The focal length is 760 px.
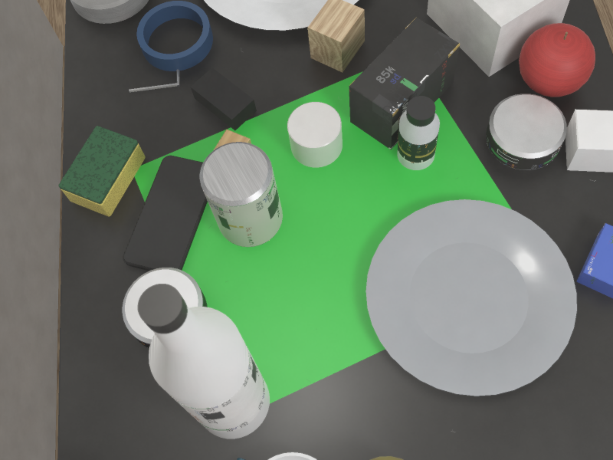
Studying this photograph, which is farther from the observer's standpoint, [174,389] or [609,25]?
[609,25]

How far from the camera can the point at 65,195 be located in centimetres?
87.1

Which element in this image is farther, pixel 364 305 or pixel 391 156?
pixel 391 156

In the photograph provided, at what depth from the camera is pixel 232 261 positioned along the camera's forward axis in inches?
33.07

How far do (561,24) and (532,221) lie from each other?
0.755ft

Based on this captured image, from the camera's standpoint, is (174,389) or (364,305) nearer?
(174,389)

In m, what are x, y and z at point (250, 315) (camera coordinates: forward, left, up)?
(0.812, 0.060, -0.092)

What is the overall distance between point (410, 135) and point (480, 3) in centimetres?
17.7

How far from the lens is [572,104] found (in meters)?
0.89

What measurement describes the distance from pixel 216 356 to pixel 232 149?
0.873 ft

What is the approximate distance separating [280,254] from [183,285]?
4.47 inches

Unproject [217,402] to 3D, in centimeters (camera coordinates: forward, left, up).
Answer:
(61.7, 7.2, -14.1)

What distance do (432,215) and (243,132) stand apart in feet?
0.82

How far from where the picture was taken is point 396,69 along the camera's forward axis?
0.84 meters

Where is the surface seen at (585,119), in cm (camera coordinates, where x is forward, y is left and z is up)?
(82.6, -30.3, 12.1)

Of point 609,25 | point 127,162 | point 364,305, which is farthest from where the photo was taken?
point 609,25

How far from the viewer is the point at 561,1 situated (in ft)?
2.87

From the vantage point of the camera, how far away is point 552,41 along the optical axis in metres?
0.84

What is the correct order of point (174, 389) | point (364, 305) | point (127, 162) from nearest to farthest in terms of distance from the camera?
point (174, 389), point (364, 305), point (127, 162)

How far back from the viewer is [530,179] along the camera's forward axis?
0.86 metres

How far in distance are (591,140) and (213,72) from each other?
443 millimetres

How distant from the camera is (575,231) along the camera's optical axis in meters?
0.83

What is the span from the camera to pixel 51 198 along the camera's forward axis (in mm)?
1703
